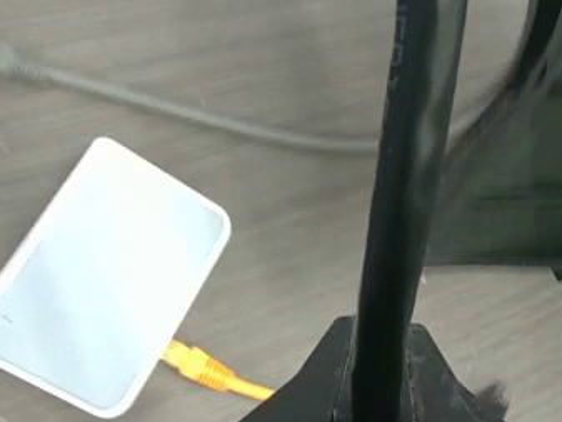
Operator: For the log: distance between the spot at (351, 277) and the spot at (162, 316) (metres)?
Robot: approx. 0.096 m
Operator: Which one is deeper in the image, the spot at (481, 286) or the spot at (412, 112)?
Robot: the spot at (481, 286)
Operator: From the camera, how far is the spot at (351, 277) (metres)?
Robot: approx. 0.370 m
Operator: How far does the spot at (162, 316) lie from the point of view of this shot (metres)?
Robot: approx. 0.339 m
